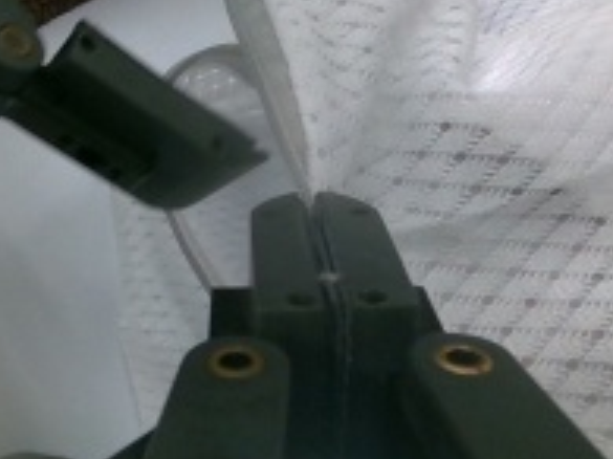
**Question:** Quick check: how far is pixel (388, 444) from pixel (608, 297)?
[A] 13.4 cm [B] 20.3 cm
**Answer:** [A] 13.4 cm

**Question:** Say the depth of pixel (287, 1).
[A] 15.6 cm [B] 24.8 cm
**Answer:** [A] 15.6 cm

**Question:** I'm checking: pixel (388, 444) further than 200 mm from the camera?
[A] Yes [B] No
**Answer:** [B] No

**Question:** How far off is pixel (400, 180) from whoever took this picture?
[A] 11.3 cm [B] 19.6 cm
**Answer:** [B] 19.6 cm

